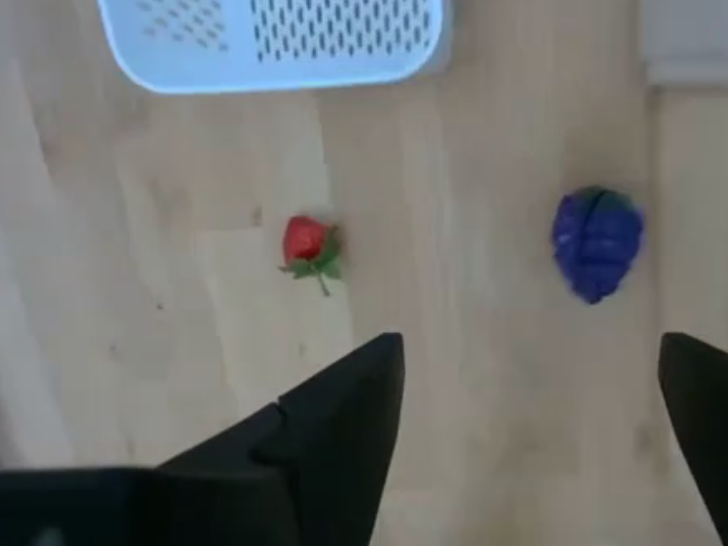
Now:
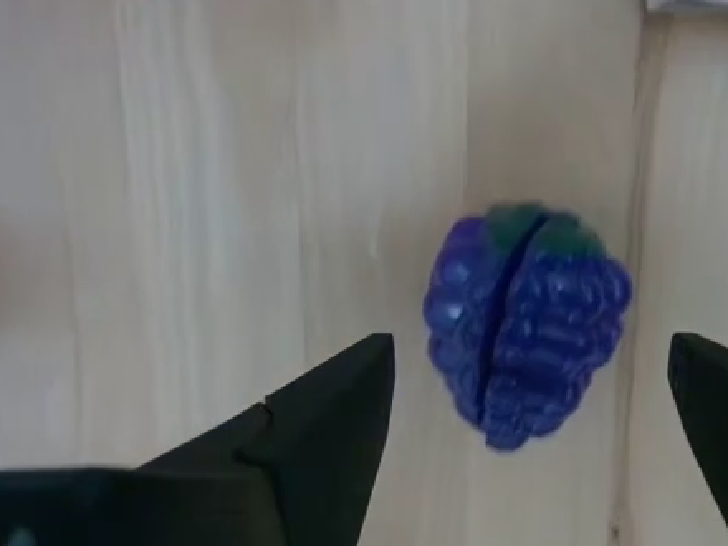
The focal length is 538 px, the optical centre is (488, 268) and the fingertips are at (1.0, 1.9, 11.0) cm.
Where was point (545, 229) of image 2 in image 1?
[603, 197]
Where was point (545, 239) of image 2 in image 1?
[602, 202]
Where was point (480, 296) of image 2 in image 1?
[576, 230]
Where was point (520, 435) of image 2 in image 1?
[598, 294]
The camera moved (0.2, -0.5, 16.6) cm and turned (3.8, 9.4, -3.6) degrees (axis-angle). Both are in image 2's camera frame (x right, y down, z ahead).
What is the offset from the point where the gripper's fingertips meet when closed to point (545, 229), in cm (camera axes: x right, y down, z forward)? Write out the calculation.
In image 1: (603, 197)
Lens distortion: small, but there's too little parallax to triangulate reliably
Depth ≈ 12.5 cm
Right of the camera = (x − centre x) × depth / focal length = (545 − 488) × 12.5 / 538 = 1.3 cm
Down from the camera = (y − centre y) × depth / focal length = (229 − 268) × 12.5 / 538 = -0.9 cm
From the fingertips = (right, down, depth) − fingertips = (1.3, -0.9, 12.5) − (1.0, 1.9, 11.0) = (0.3, -2.8, 1.5) cm
If I closed now, would that point be between the fingertips? no
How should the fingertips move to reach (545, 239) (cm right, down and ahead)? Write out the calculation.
In image 1: (602, 202)
Lens distortion: small, but there's too little parallax to triangulate reliably
Depth ≈ 12.2 cm
Right of the camera = (x − centre x) × depth / focal length = (545 − 488) × 12.2 / 538 = 1.3 cm
Down from the camera = (y − centre y) × depth / focal length = (239 − 268) × 12.2 / 538 = -0.7 cm
From the fingertips = (right, down, depth) − fingertips = (1.3, -0.7, 12.2) − (1.0, 1.9, 11.0) = (0.3, -2.6, 1.2) cm
If I closed now, would that point be between the fingertips? no
